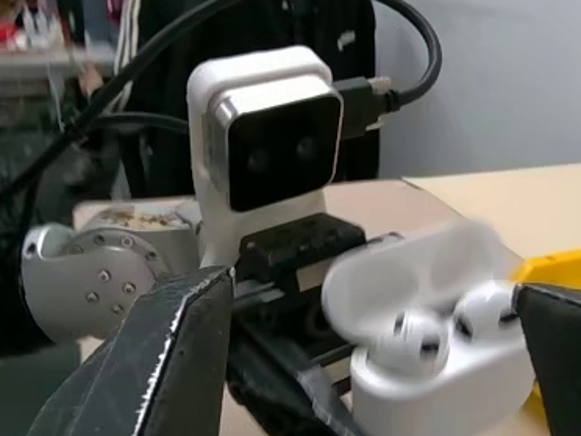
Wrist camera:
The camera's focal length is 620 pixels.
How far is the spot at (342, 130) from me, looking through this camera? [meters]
0.228 m
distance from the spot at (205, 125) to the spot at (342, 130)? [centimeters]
5.3 cm
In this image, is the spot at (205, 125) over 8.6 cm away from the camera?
yes
